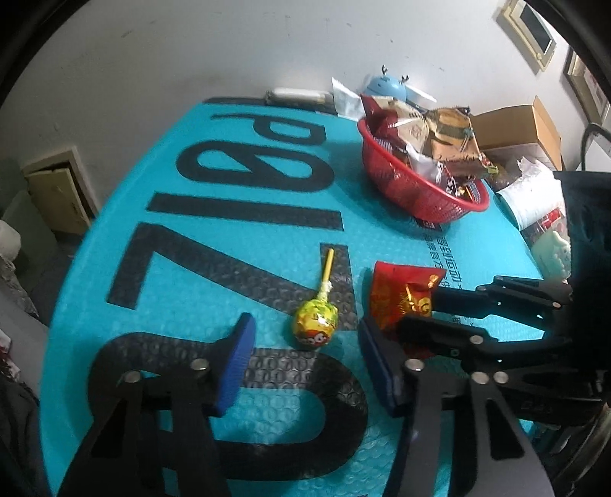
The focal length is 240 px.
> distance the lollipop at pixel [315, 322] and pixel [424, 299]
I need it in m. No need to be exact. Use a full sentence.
Going straight from the lollipop at pixel [315, 322] to pixel [424, 299] covers 0.07 m.
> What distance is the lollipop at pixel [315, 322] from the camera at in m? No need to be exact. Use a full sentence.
The range from the camera to the lollipop at pixel [315, 322] is 0.12 m.
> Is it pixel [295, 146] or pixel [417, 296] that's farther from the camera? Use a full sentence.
Between pixel [417, 296] and pixel [295, 146], the one that lies farther from the camera is pixel [295, 146].
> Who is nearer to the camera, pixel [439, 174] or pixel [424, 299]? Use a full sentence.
Between pixel [439, 174] and pixel [424, 299], the one that comes first in depth is pixel [424, 299].
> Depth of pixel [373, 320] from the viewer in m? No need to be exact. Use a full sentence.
Looking through the camera, pixel [373, 320] is about 0.11 m away.
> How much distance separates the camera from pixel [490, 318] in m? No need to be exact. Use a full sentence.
Seen from the camera, pixel [490, 318] lies at a depth of 0.17 m.
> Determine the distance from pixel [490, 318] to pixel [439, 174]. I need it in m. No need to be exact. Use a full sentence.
distance from pixel [490, 318] to pixel [439, 174] is roughly 0.15 m
